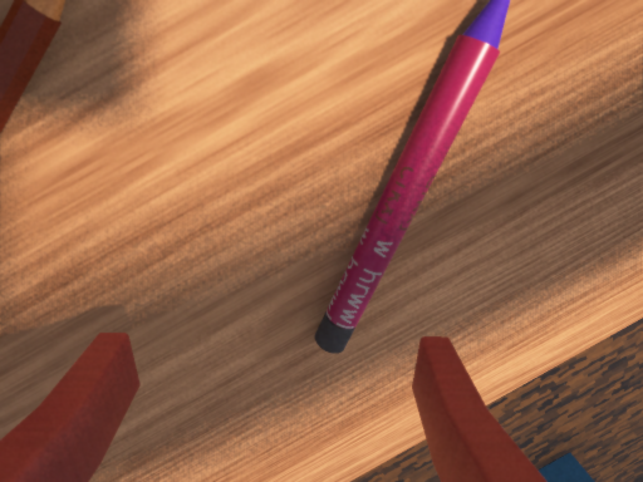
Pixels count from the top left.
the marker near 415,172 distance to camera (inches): 5.2
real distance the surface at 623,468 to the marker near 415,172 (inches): 112.9
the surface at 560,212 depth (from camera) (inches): 7.0
